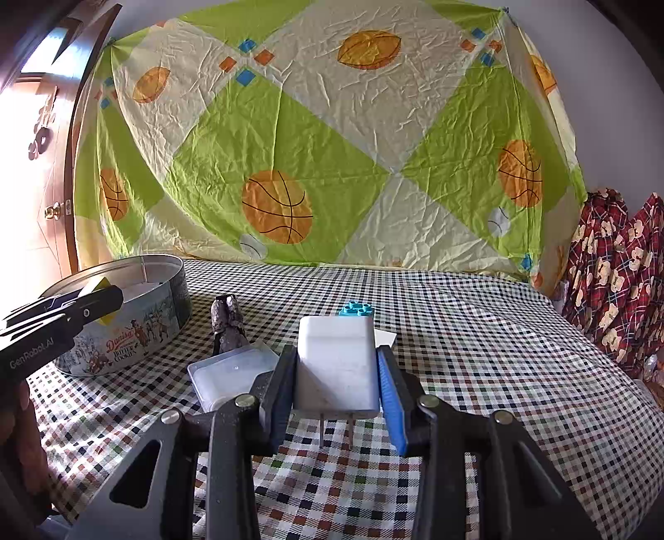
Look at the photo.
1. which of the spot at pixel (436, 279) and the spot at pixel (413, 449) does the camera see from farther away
the spot at pixel (436, 279)
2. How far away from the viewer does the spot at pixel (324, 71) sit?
roughly 15.4 in
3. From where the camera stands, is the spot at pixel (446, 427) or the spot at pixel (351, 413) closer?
the spot at pixel (446, 427)
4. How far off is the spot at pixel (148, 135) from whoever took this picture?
roughly 17.1 in
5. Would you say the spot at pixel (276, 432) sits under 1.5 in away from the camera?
nope
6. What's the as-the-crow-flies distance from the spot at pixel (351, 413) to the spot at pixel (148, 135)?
roughly 29.0 in
